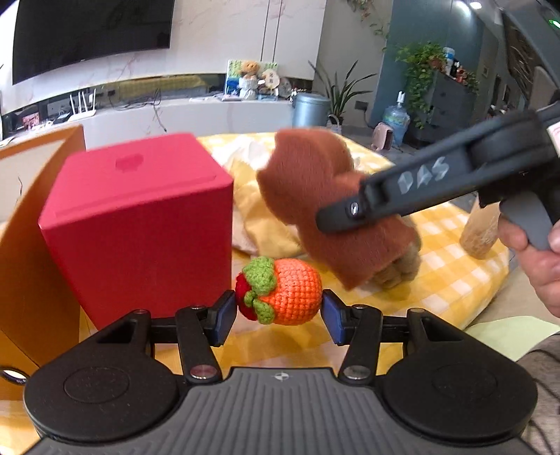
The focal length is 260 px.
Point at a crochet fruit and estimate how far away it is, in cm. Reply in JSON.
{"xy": [280, 291], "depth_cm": 12.8}
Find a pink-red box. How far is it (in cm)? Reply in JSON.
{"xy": [135, 222], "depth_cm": 12.0}
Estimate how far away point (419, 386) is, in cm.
5.1
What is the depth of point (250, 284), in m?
0.131
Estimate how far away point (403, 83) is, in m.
2.229
